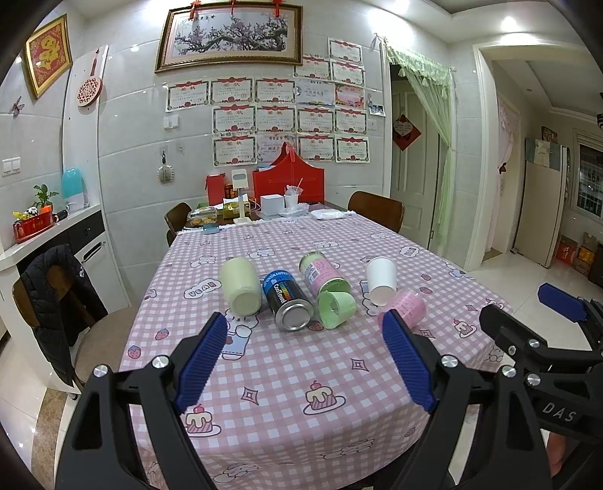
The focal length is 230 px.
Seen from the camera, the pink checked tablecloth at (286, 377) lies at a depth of 29 cm.
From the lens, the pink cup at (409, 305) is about 34 cm away.
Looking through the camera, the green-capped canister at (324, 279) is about 41 cm away.
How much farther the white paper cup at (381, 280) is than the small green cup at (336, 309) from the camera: 6 cm.
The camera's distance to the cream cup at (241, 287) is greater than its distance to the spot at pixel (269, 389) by 12 cm.
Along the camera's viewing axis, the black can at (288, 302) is 35 cm out.
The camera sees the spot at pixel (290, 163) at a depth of 123 cm.
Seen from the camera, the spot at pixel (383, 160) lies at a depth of 165 cm.
